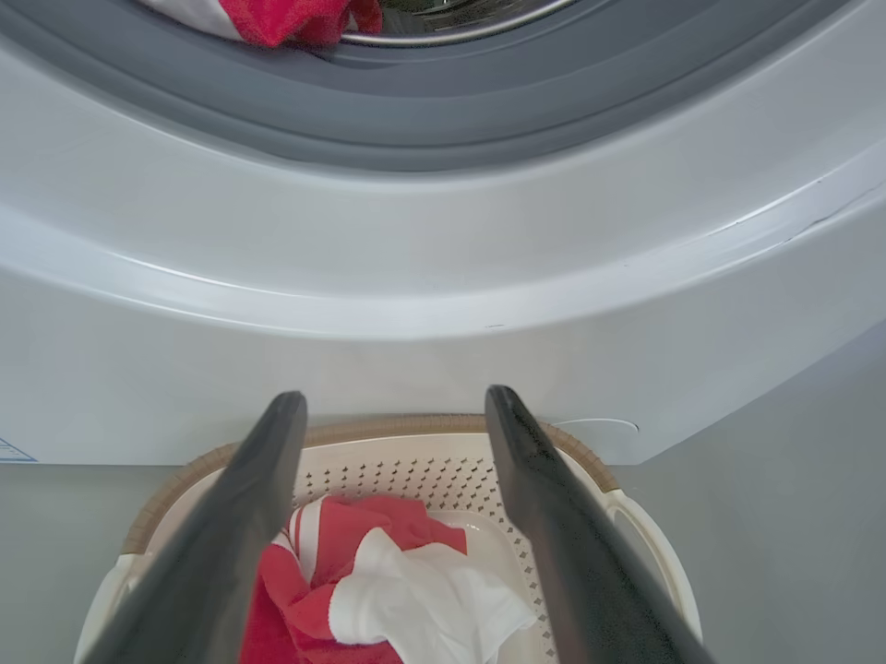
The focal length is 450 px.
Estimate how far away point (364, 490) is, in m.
0.327
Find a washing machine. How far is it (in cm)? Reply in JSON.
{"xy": [588, 201], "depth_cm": 17.6}
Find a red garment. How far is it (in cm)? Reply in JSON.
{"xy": [288, 633], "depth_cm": 26.7}
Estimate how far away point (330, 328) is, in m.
0.211
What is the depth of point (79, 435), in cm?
28.3
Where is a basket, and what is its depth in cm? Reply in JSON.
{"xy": [415, 455], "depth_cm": 30.3}
